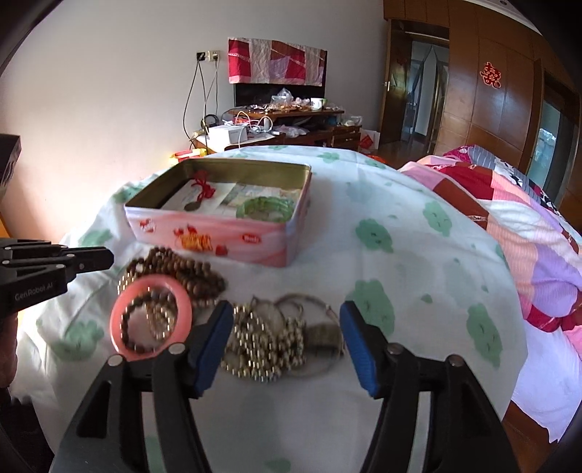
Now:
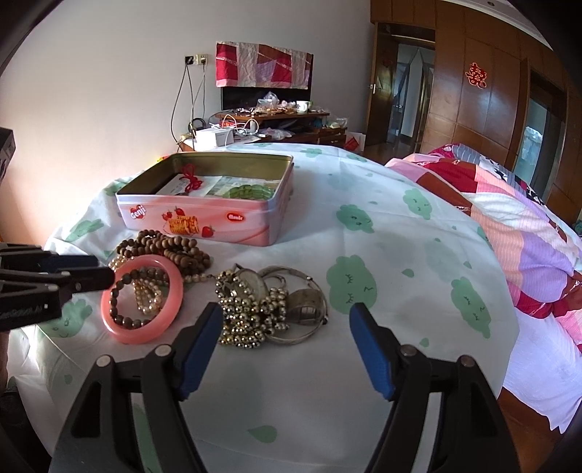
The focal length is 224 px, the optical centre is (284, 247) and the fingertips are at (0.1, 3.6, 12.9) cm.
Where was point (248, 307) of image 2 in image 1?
[265, 343]
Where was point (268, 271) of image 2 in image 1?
[286, 297]
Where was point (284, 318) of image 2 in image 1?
[302, 352]
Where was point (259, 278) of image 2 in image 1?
[276, 308]
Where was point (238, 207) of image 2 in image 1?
[254, 228]
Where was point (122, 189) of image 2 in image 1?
[131, 201]
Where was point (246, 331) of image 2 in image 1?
[262, 365]
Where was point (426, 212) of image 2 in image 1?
[446, 228]
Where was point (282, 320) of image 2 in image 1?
[299, 354]
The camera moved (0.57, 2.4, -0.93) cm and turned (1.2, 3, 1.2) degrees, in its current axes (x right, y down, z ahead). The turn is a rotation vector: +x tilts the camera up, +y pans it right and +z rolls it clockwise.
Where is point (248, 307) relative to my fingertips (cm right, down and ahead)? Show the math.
In image 1: (265, 343)
Lens distortion: too large to triangulate
Depth ≈ 13.2 cm
Right of the camera = (x − centre x) × depth / focal length = (248 − 284) × 13.2 / 224 = -2.1 cm
Down from the camera = (y − centre y) × depth / focal length = (307 − 247) × 13.2 / 224 = 3.5 cm
From the fingertips = (right, down, depth) − fingertips = (-2.1, 3.5, 13.2) − (0.1, 3.6, 12.9) = (-2.2, -0.1, 0.3) cm
Between the fingers? maybe
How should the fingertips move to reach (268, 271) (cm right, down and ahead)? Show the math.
In image 1: (286, 297)
Lens distortion: small
With the camera's turn undone = (286, 297) rotated by (-1.2, -3, -1.2) degrees = (275, 302)
Parallax in y = 302 − 271 = 31 px
Pixels from centre = 302 − 247 = 55 px
Depth = (focal length × move down − pixels from centre × move ahead) / parallax = (224 × 2.4 − 55 × (-0.93)) / 31 = (537.6 − (-51.15)) / 31 = 588.75 / 31 = 19.0 cm
Right of the camera = (x − centre x) × depth / focal length = (268 − 284) × 19.0 / 224 = -1.4 cm
Down from the camera = (y − centre y) × depth / focal length = (271 − 247) × 19.0 / 224 = 2.0 cm
From the fingertips = (right, down, depth) − fingertips = (-1.4, 2.0, 19.0) − (0.1, 3.6, 12.9) = (-1.5, -1.6, 6.1) cm
Between the fingers? no
